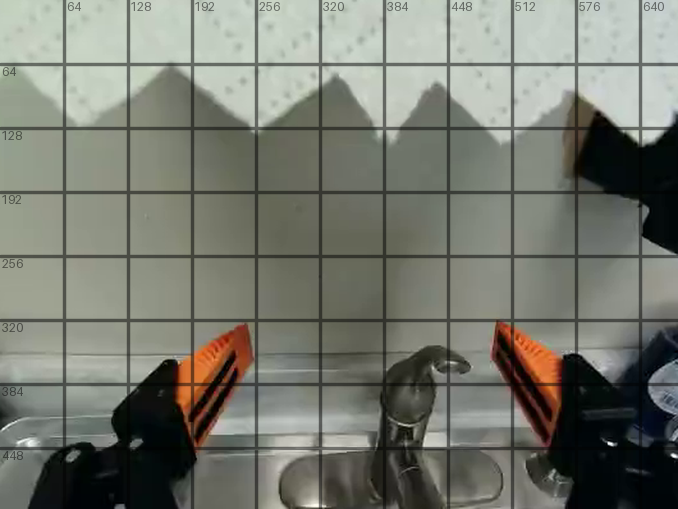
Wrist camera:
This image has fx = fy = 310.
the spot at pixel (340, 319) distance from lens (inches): 14
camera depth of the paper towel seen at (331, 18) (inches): 2
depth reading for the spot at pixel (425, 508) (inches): 7
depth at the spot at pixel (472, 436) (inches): 15
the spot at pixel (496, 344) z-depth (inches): 7
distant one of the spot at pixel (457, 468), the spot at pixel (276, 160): spot at pixel (457, 468)
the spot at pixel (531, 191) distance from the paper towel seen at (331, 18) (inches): 11
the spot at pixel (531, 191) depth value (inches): 11
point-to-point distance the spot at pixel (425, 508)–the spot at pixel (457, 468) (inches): 8
